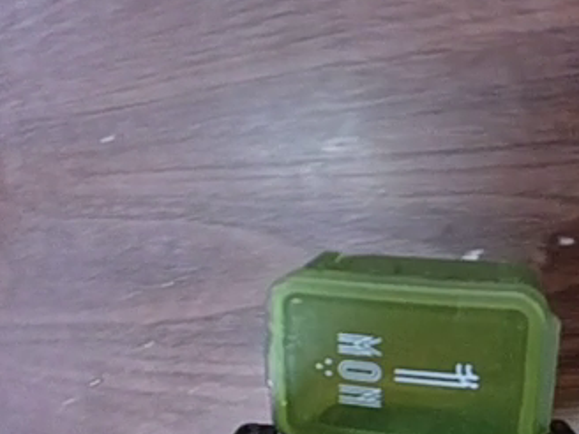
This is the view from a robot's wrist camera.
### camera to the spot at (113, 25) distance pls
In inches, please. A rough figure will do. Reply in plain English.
From where the picture was taken, the spot at (113, 25) is about 8 inches away.

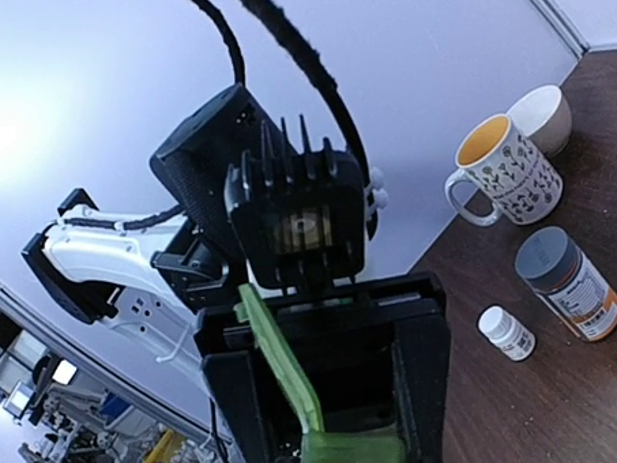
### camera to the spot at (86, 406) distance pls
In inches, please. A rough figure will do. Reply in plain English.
From where the picture was taken, the spot at (86, 406) is about 50 inches away.

